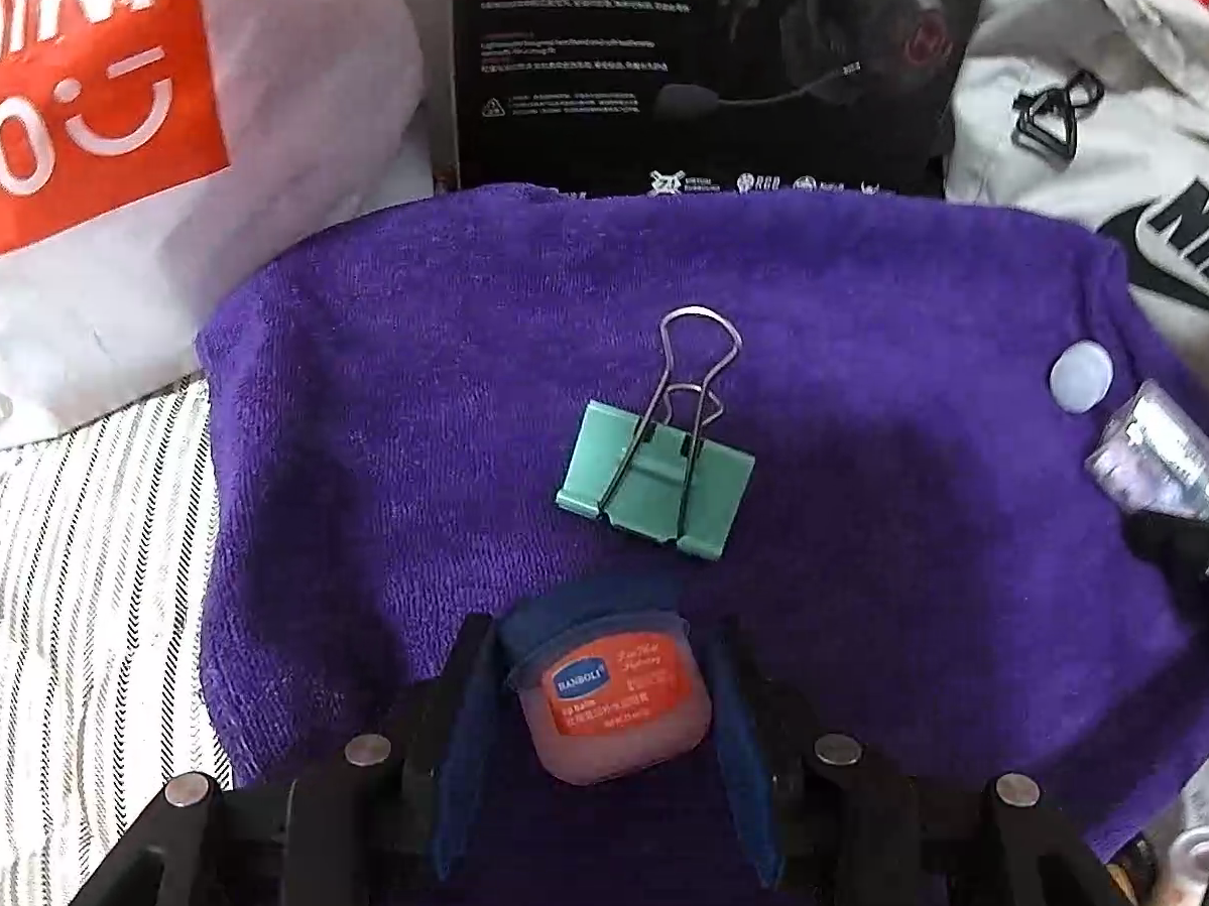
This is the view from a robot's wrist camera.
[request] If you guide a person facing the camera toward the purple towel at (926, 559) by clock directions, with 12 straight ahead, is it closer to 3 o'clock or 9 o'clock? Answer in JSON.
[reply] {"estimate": "9 o'clock"}
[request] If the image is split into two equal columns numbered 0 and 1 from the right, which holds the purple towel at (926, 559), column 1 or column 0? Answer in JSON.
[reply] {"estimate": "column 0"}
